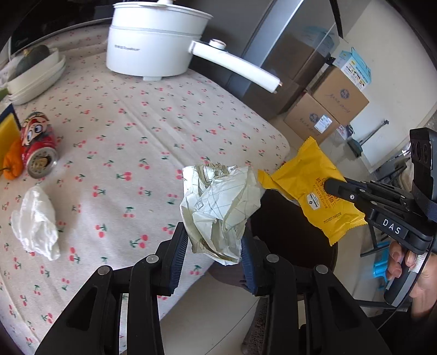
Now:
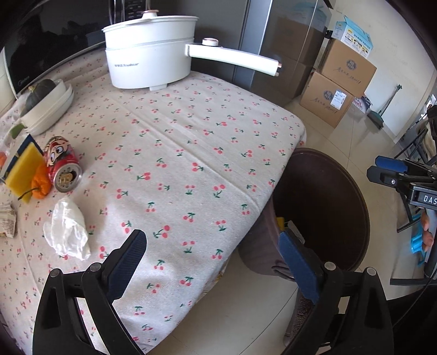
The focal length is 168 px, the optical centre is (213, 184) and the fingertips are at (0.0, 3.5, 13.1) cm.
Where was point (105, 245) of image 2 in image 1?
[76, 247]
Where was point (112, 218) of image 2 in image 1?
[85, 218]
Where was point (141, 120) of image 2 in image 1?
[129, 111]
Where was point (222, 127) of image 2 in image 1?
[211, 135]
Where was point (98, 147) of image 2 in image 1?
[79, 133]
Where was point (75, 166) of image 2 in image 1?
[51, 151]
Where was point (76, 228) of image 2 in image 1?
[46, 224]
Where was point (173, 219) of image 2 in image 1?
[152, 229]
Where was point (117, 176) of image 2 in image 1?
[95, 171]
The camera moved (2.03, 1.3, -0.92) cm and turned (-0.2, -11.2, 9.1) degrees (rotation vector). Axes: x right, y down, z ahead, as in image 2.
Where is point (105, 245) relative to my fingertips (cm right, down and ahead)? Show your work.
Match in image 1: (76, 247)
Lens distortion: too large to triangulate
Estimated depth ≈ 14.8 cm
Right of the camera ≈ -11.9 cm
Down from the camera ≈ 6.8 cm
From the fingertips = (right, down, depth) − fingertips = (-11.9, 6.8, 14.8) − (0.0, 3.5, 13.1) = (-11.9, 3.3, 1.7) cm
Would the fingertips close on that exact spot? no
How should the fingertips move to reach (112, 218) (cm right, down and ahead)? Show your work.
Match in image 1: (85, 218)
Lens distortion: too large to triangulate
Estimated depth ≈ 16.3 cm
Right of the camera ≈ -11.5 cm
Down from the camera ≈ 3.9 cm
From the fingertips = (right, down, depth) − fingertips = (-11.5, 3.9, 16.3) − (0.0, 3.5, 13.1) = (-11.5, 0.4, 3.2) cm
Would the fingertips close on that exact spot? no
